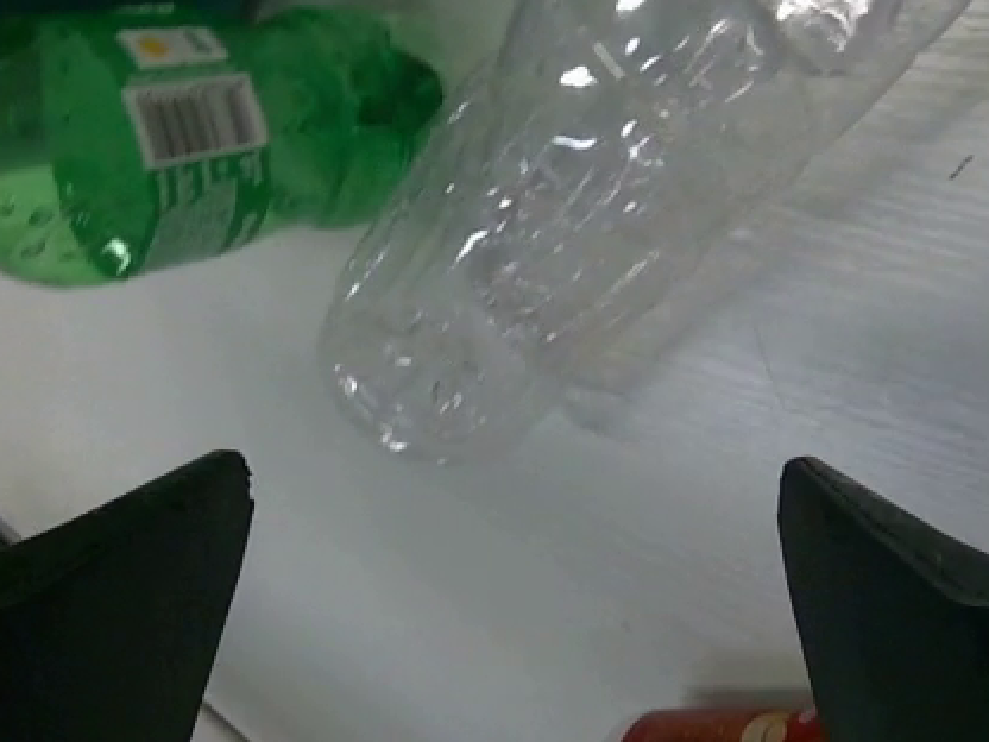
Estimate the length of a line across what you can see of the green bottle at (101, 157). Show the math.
Actual size ≈ 5.7 cm
Opposite edges: (90, 16), (111, 279)
Size in the image = √((111 - 90)² + (279 - 16)²) = 264 px
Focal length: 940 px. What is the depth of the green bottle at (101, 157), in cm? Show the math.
Distance = focal length · actual size / size in the image = 940 · 5.7 / 264 = 20.3 cm
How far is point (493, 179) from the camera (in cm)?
19.6
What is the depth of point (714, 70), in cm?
16.8
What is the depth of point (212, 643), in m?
0.134
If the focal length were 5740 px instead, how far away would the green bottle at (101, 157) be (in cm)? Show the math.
Distance = focal length · actual size / size in the image = 5740 · 5.7 / 264 = 123.9 cm
